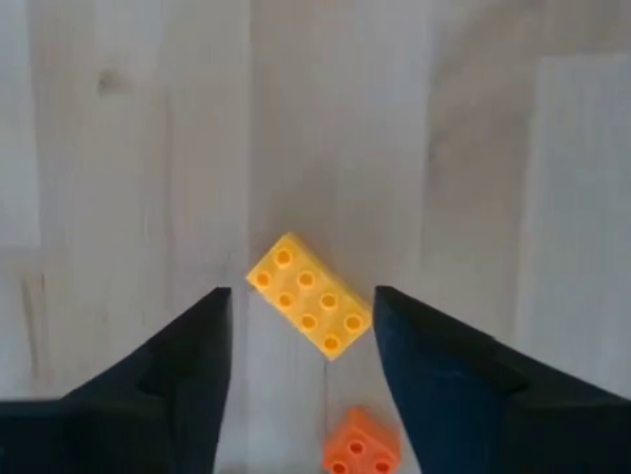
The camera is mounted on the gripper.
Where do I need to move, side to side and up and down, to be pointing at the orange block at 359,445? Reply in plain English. 1.8 in right and 5.3 in down to line up with the orange block at 359,445.
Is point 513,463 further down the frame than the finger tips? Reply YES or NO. YES.
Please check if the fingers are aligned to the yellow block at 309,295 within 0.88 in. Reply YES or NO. NO
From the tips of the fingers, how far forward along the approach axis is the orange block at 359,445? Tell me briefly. Roughly 3.3 in.
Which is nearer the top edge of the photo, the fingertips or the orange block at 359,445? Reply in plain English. The fingertips are nearer the top of the photo than the orange block at 359,445.
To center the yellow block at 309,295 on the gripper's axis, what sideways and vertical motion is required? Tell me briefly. Move 0.6 in right and 2.0 in down.
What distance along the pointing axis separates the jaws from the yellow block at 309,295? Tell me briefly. 4.1 in from the fingertips.
